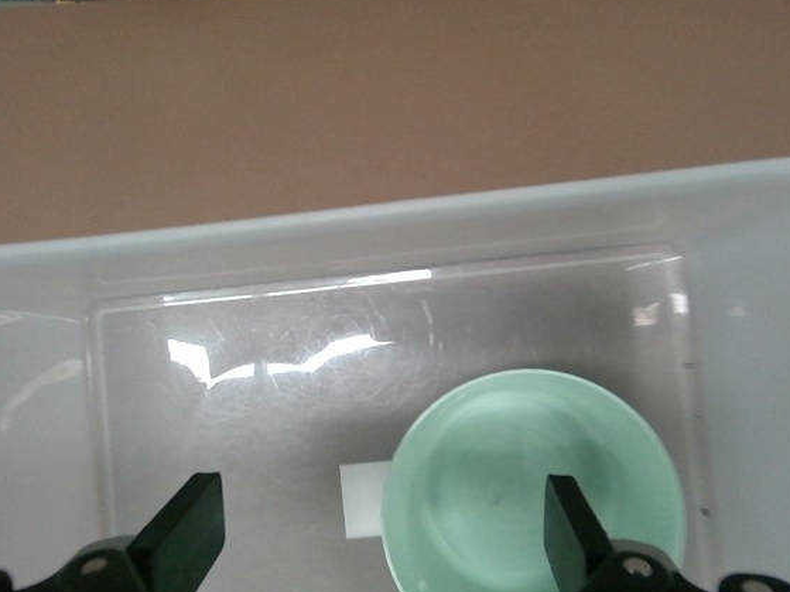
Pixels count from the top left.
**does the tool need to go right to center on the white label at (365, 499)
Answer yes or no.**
no

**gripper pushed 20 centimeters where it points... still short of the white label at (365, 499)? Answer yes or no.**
no

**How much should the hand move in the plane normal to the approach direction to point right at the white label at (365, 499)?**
left: 1.6 centimeters, down: 4.3 centimeters

